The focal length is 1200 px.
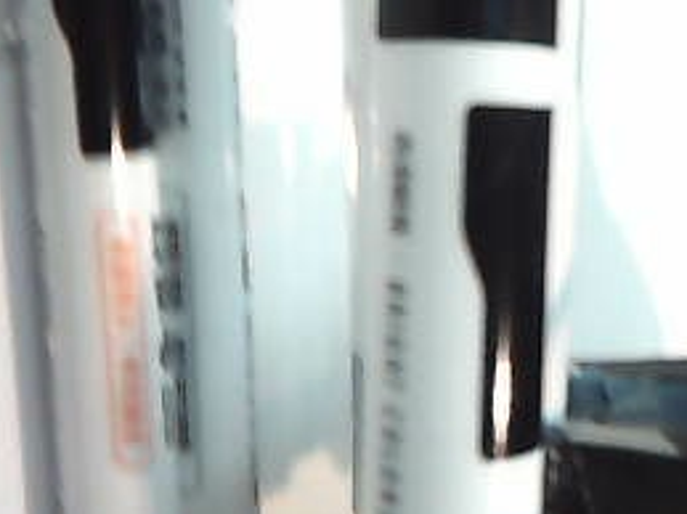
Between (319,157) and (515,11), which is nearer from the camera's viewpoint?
(515,11)

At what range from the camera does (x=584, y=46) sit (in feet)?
0.950

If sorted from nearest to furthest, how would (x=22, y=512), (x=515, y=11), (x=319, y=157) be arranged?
(x=515, y=11) → (x=22, y=512) → (x=319, y=157)

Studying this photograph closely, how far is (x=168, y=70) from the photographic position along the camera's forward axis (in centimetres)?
16.0

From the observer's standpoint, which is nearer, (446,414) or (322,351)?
(446,414)

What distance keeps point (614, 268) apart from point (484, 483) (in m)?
0.239

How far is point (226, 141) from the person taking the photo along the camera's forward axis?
6.69 inches

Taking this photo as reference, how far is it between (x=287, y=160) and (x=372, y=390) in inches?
4.74

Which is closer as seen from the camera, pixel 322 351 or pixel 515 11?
pixel 515 11

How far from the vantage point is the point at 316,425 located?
8.91 inches

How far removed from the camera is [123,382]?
162 mm

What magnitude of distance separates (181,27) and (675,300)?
0.238m

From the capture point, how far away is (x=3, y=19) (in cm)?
15.2

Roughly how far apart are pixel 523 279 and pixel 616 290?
243mm

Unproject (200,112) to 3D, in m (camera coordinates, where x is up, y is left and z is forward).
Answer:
(0.019, 0.019, 0.166)

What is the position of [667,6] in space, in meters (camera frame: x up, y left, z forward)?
(0.070, -0.089, 0.325)

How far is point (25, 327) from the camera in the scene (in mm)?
156

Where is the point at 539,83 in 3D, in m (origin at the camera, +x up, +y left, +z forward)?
(0.013, -0.014, 0.088)

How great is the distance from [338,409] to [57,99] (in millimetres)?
98

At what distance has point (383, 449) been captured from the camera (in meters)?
0.091

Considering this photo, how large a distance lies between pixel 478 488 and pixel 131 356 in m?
0.082

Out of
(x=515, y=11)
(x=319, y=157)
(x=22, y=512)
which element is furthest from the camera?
(x=319, y=157)

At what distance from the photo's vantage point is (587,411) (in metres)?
0.145
